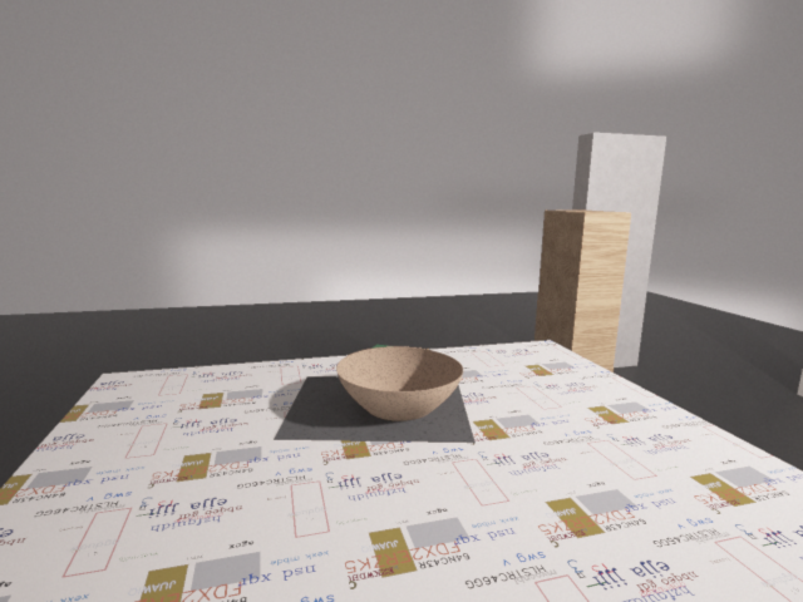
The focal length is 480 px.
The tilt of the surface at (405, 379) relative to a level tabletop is 48°.
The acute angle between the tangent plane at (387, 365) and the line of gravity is 35°.
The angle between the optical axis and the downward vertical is 77°.
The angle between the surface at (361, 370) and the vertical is 35°.
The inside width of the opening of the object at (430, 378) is 22.6 cm.
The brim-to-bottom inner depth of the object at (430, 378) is 7.4 cm.
